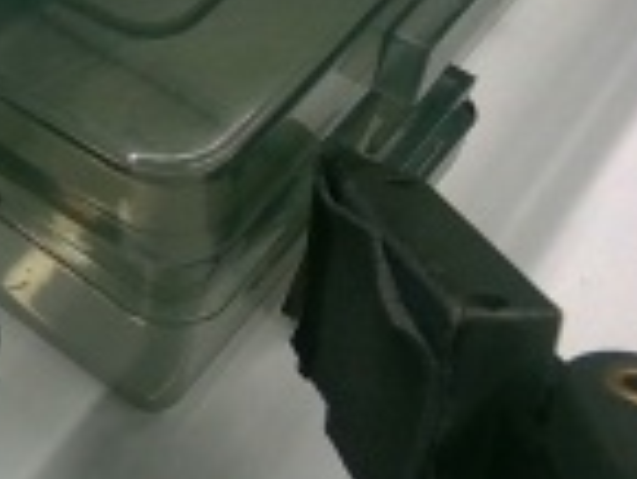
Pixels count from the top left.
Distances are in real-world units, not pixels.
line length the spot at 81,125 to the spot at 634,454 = 52 millimetres.
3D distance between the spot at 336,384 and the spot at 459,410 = 18 millimetres.
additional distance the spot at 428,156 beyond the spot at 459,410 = 36 millimetres.
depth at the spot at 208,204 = 89 millimetres.
